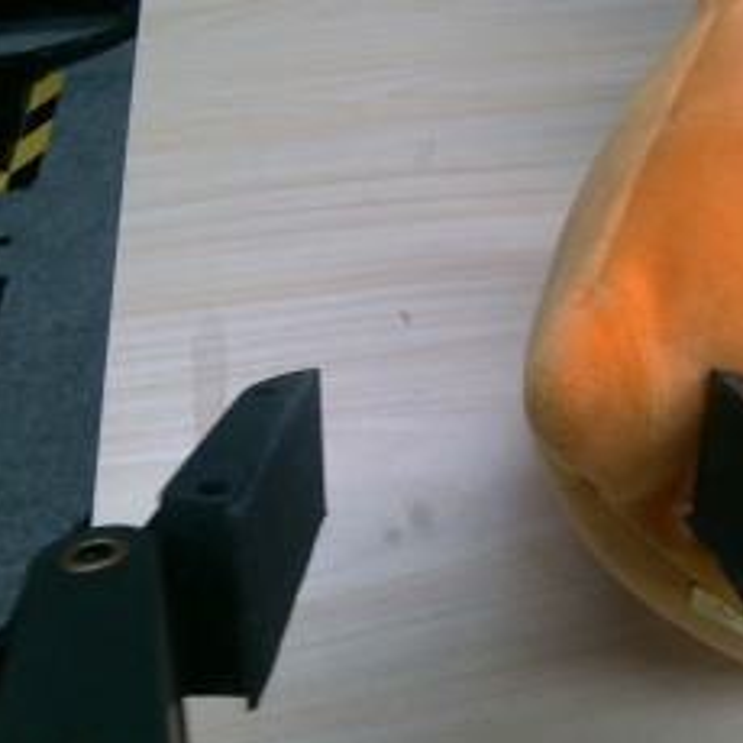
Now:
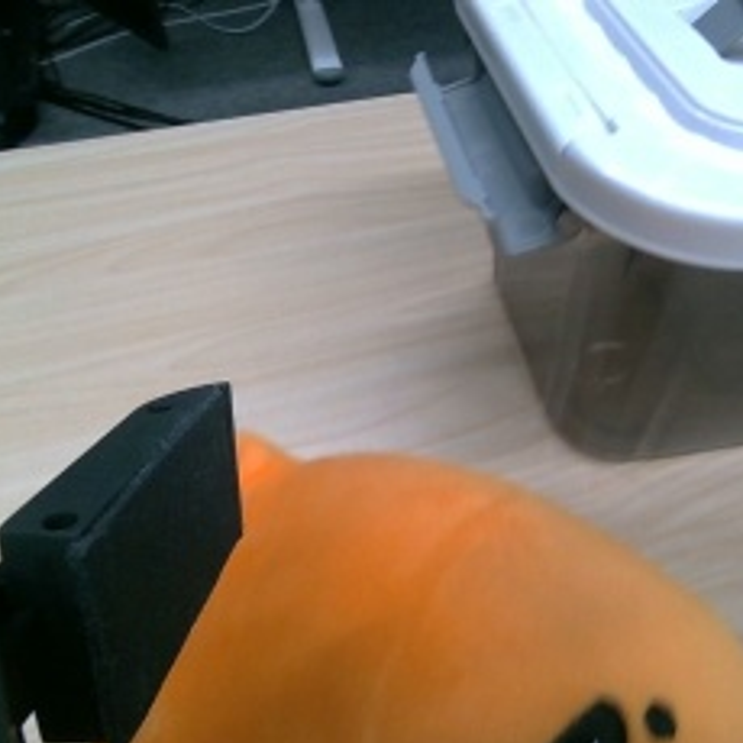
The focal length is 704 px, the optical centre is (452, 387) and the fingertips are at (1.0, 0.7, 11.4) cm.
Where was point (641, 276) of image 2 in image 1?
out of view
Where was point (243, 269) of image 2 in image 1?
[452, 25]
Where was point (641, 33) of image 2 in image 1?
out of view
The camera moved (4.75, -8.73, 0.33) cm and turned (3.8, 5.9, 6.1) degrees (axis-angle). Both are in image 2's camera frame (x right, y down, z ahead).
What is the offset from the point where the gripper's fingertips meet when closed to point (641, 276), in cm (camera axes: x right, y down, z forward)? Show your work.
Match in image 1: out of view, so can't triangulate
Estimated depth ≈ 18.9 cm
Right of the camera = (x - centre x) × depth / focal length = (641 - 452) × 18.9 / 704 = 5.1 cm
Down from the camera = (y - centre y) × depth / focal length = (276 - 387) × 18.9 / 704 = -3.0 cm
From the fingertips = (right, down, depth) - fingertips = (5.1, -3.0, 18.9) - (1.0, 0.7, 11.4) = (4.1, -3.7, 7.5) cm
Would closing now pinch that exact spot? no
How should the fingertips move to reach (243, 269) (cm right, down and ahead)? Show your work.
Match in image 1: (452, 25)
Lens distortion: small
Without the rotation = (452, 25) rotated by (-3.8, -5.9, -6.1) degrees = (345, 85)
Parallax in y = 85 - 269 = -184 px
Pixels from centre = 85 - 387 = -302 px
Depth = (focal length × move down - pixels from centre × move ahead) / parallax = (704 × (-8.73) - (-302) × 0.33) / (-184) = (-6145.92 - (-99.66)) / (-184) = -6046.26 / (-184) = 32.9 cm
Right of the camera = (x - centre x) × depth / focal length = (243 - 452) × 32.9 / 704 = -9.8 cm
Down from the camera = (y - centre y) × depth / focal length = (269 - 387) × 32.9 / 704 = -5.5 cm
From the fingertips = (right, down, depth) - fingertips = (-9.8, -5.5, 32.9) - (1.0, 0.7, 11.4) = (-10.8, -6.2, 21.5) cm
Would closing now pinch that exact spot? no
